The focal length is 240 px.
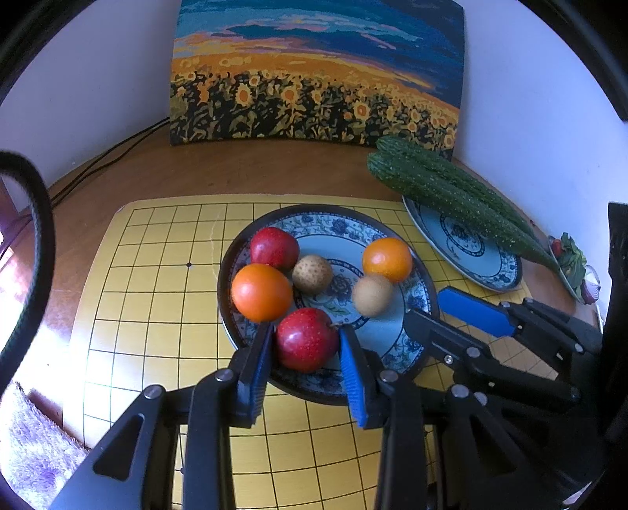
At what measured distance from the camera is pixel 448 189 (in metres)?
0.193

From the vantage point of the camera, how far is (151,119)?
275 mm

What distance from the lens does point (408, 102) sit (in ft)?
0.987

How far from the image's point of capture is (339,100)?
0.285 metres

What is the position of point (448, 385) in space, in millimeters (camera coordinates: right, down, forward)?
(102, 82, 132)

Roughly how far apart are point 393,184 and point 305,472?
232 mm

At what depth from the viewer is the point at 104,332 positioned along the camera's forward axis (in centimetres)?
11.5

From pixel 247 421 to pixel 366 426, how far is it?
0.039 m

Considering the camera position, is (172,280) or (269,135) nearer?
(172,280)

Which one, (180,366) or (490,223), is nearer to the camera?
(180,366)

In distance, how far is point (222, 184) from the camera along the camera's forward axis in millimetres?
225

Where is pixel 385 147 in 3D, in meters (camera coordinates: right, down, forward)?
(0.092, -0.136, 0.237)

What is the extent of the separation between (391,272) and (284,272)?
6.9 cm

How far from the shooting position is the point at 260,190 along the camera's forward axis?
8.87 inches

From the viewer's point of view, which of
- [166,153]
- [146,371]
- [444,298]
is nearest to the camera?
[146,371]

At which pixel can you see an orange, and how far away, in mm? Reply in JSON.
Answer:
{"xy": [261, 292], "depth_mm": 120}

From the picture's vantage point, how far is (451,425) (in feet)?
0.168

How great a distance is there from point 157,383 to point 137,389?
15mm
